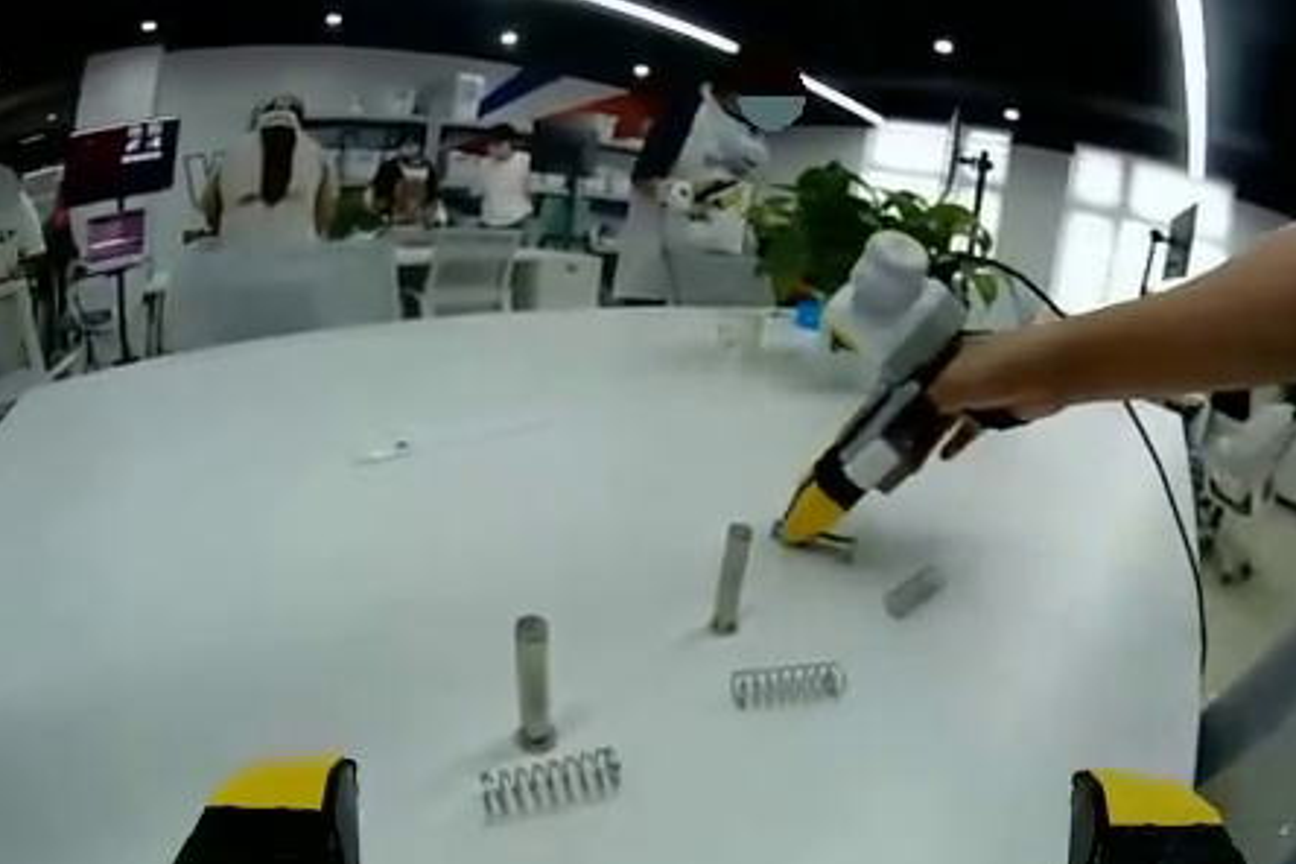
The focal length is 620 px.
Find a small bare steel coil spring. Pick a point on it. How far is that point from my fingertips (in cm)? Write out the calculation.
Where the fingertips would meet: pixel (747, 779), depth ≈ 11.6 cm
Small bare steel coil spring: pixel (777, 684), depth ≈ 27.6 cm
Forward = object depth − fingertip depth = 27.6 − 11.6 = 16.0 cm
Right of the fingertips ≈ 1.8 cm
Down from the fingertips ≈ 3.1 cm
Straight-line distance = √(forward² + right² + down²) = √(16.0² + 1.8² + 3.1²) = 16.4 cm
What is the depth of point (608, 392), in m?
0.687
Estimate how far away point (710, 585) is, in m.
0.350
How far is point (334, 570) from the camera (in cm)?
29.5
